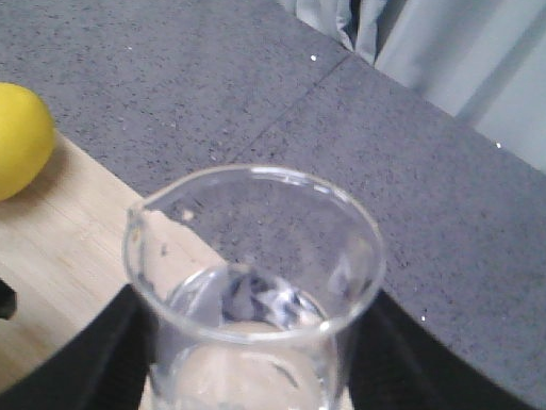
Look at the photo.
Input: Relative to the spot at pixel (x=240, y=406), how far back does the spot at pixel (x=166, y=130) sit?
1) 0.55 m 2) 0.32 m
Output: 2) 0.32 m
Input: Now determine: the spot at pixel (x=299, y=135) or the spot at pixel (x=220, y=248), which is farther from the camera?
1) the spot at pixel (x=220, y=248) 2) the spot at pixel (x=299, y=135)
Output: 2) the spot at pixel (x=299, y=135)
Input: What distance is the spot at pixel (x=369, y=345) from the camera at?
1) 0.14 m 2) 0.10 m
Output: 2) 0.10 m
